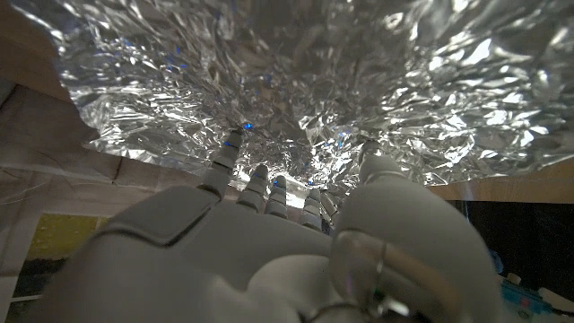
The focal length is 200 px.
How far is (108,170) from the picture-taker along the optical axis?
404 millimetres

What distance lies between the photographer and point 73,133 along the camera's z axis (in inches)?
14.89

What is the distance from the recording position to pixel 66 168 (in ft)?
1.205

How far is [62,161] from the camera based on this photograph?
14.36 inches

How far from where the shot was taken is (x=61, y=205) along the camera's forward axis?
0.358 meters

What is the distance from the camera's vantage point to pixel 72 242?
36.2cm

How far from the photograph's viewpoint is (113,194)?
0.406m

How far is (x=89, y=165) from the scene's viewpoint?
0.387 metres
